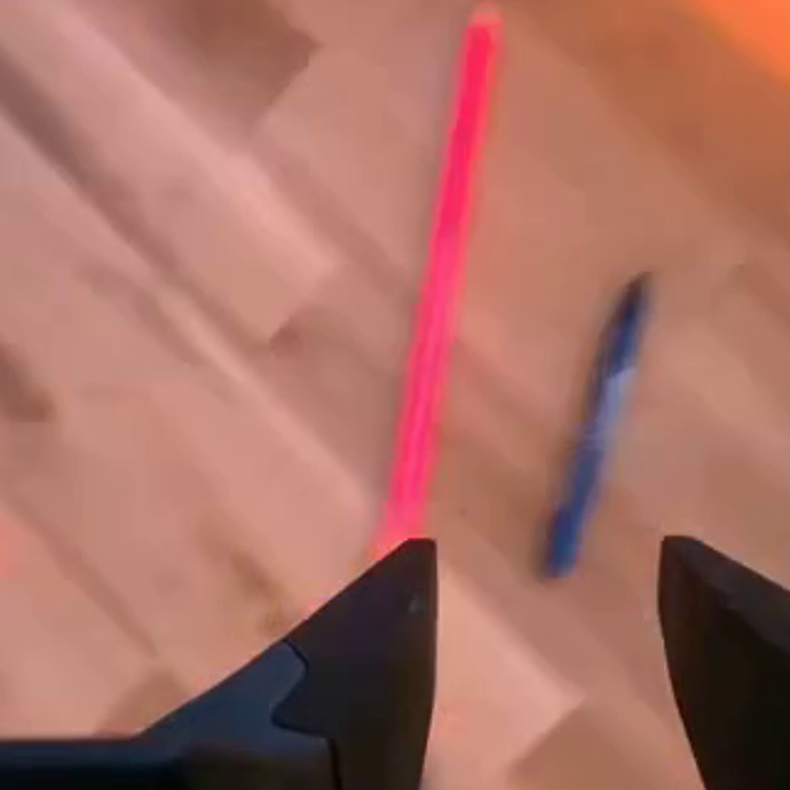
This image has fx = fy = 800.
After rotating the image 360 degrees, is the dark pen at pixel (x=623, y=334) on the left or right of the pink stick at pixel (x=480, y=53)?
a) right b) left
a

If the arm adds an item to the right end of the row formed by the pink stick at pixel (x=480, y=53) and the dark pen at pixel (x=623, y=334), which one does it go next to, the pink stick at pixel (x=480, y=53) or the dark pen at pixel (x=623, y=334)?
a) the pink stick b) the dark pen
b

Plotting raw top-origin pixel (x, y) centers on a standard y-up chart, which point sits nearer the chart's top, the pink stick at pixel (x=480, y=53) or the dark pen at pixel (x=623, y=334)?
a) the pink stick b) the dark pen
b

